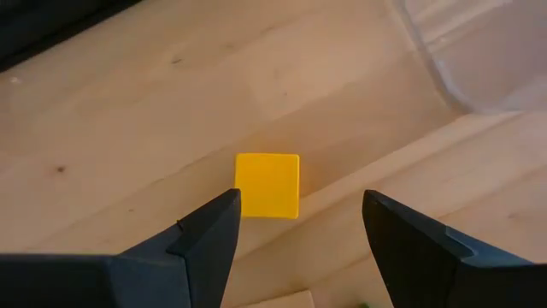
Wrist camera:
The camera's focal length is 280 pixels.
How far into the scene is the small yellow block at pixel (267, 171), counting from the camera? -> 5.4 in
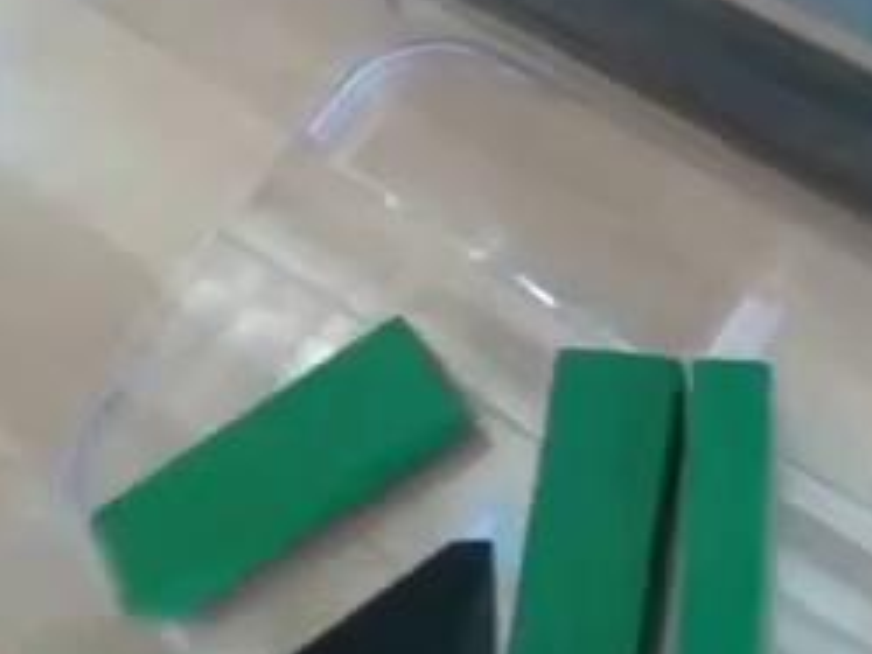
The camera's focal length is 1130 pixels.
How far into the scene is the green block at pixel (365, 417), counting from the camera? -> 8.5 in
